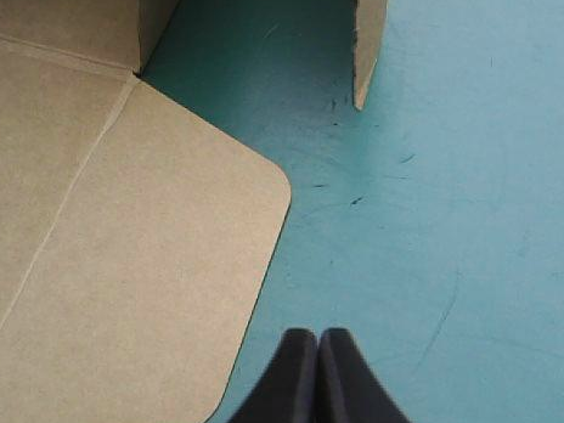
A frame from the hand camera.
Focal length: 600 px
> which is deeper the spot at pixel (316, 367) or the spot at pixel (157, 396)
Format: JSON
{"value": "spot at pixel (157, 396)"}
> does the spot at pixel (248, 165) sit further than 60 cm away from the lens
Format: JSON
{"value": false}
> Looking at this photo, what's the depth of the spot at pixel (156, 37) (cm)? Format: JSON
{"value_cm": 31.2}
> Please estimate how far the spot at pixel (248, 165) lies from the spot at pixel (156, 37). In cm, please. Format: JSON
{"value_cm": 8.8}
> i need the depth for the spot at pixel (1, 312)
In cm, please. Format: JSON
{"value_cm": 25.9}
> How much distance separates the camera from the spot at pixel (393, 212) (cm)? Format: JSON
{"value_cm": 27.1}
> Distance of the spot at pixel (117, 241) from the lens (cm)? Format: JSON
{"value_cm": 27.0}
